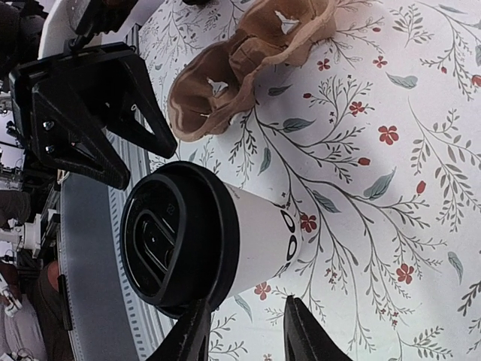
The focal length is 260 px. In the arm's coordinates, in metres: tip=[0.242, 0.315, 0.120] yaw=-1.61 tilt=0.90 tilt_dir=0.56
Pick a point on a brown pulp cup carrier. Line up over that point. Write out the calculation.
Brown pulp cup carrier: at (278, 31)
Going straight down, the gripper lands at: (330, 275)
Error right in the picture ≈ -0.021 m
Error up in the picture ≈ 0.248 m
Picture right, in the arm's axes = (cos(yaw), sin(yaw)) = (cos(-1.61), sin(-1.61)) = (-0.039, -0.999)
Picture up, in the arm's axes = (-sin(yaw), cos(yaw)) = (0.999, -0.039)
Move = error right × picture right + error up × picture up = -0.021 × (-0.039, -0.999) + 0.248 × (0.999, -0.039) = (0.249, 0.011) m
New position = tip + move = (0.242, 0.315) + (0.249, 0.011) = (0.491, 0.326) m
Length of the move = √(0.249² + 0.011²) = 0.249 m
Lined up already (within 0.02 m)? 0.249 ≥ 0.02, so no
